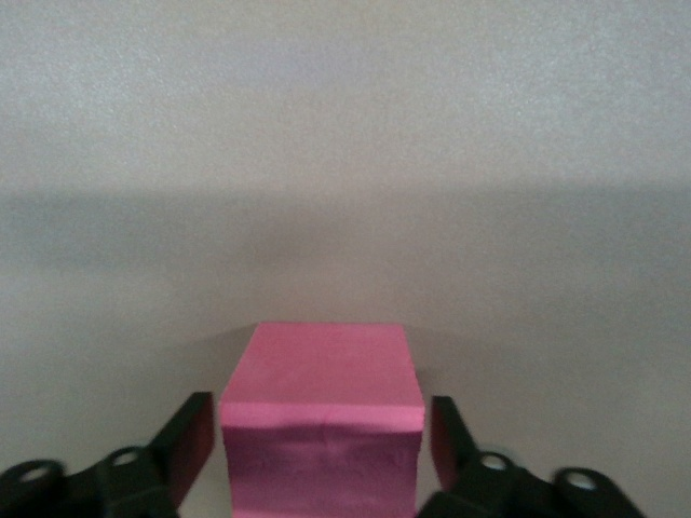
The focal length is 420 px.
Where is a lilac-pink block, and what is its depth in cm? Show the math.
Position in the image: (322, 412)
Opposite edges: (220, 420), (423, 420)
Span in the image = 423 - 220 = 203 px
Real span ~ 5.8 cm
Depth = focal length * real span / span in the image = 420 * 5.8 / 203 = 12.0 cm
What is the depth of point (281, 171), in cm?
15.8
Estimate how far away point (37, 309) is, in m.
0.175
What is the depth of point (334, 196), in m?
0.160
